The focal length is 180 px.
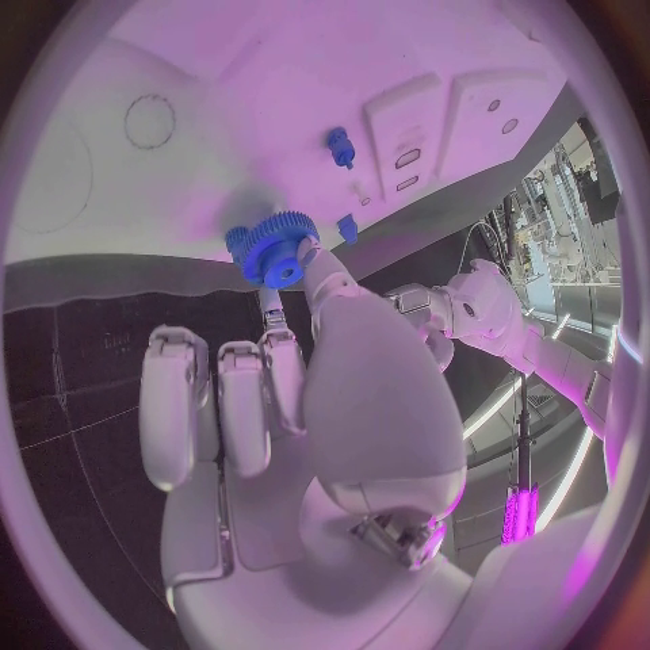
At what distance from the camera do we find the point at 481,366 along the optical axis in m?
0.998

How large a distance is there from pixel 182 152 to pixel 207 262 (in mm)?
114

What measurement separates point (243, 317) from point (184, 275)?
22.43 inches

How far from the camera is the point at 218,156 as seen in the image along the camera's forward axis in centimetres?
7.4

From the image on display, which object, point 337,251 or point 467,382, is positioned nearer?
point 337,251

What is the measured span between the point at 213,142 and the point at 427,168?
181 millimetres

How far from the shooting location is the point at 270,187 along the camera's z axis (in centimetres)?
11.5

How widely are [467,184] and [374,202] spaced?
6.72 inches

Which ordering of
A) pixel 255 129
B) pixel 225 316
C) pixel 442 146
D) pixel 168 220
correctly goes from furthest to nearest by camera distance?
pixel 225 316, pixel 442 146, pixel 168 220, pixel 255 129

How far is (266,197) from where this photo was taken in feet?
0.399

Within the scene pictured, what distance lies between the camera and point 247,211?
0.414 feet

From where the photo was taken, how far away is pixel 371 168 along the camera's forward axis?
13.1 centimetres

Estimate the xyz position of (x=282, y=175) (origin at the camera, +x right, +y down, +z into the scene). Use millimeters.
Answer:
(-25, -82, 109)

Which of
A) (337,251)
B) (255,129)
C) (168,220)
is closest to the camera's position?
(255,129)

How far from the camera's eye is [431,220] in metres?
0.302

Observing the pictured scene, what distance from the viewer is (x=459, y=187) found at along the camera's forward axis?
0.635 feet

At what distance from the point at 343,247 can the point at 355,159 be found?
17.2cm

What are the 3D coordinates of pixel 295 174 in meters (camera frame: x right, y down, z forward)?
(-0.016, -0.086, 0.112)

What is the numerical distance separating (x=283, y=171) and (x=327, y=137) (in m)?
0.034

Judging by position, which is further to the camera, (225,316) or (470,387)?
(470,387)

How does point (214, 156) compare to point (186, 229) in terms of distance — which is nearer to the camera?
point (214, 156)

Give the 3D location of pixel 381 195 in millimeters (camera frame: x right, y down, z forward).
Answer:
(70, -115, 178)

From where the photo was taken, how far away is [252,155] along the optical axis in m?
0.084
